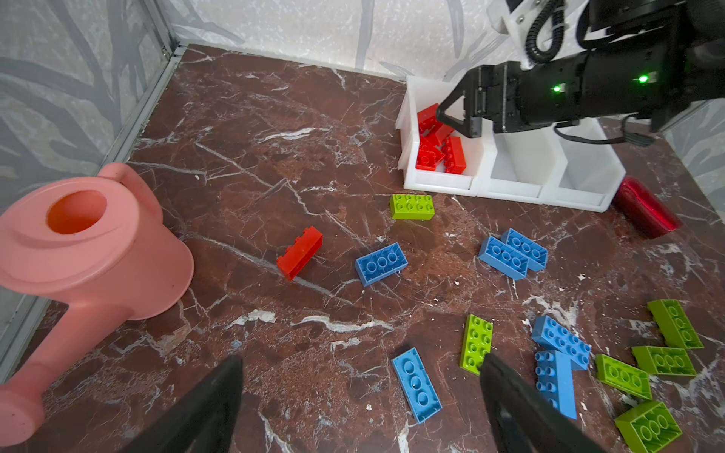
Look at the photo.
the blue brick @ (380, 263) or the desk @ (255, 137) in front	The blue brick
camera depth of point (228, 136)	0.411 m
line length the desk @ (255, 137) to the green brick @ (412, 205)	0.277 m
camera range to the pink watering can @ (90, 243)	0.195 m
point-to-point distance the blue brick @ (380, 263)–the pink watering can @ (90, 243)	0.281 m
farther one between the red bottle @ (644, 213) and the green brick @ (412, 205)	The red bottle
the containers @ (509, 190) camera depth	0.409 m
